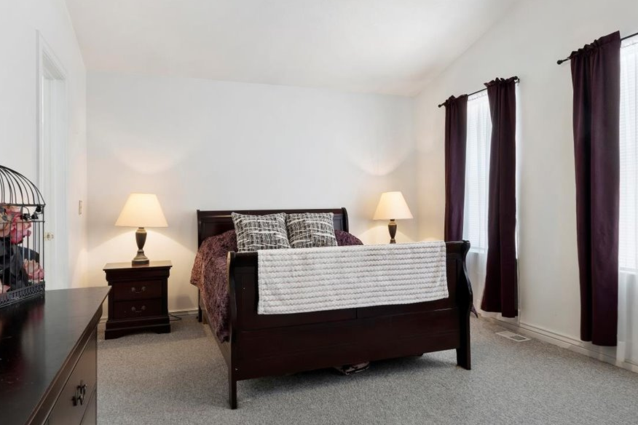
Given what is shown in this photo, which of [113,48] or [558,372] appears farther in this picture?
[113,48]

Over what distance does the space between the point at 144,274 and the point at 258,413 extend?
1977 mm

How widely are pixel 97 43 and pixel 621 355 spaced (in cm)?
463

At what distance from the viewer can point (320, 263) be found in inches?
97.6

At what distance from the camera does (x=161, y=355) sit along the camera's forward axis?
3.26m

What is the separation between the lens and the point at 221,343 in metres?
2.65

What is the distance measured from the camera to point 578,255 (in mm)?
2979

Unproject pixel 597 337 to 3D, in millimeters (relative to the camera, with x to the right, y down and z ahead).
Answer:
(1863, 835, 2819)

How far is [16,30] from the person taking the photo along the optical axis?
208 cm

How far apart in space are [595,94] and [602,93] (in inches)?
1.9

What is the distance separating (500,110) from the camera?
3710 mm

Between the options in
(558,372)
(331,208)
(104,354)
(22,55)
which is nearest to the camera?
(22,55)

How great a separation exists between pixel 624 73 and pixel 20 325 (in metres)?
3.40

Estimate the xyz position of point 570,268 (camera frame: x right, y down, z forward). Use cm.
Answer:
(187, 41, 314)

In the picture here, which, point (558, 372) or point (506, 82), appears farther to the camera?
point (506, 82)

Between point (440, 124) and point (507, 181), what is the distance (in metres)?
1.33

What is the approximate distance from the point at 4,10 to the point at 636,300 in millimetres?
3741

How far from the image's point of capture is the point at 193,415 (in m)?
2.30

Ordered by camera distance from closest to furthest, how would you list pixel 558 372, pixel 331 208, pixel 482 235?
pixel 558 372
pixel 482 235
pixel 331 208

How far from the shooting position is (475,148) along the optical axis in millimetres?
4179

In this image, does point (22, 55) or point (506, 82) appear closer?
point (22, 55)

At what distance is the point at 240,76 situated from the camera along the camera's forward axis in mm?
4503

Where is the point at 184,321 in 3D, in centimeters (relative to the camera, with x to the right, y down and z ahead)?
(-126, 103, 423)
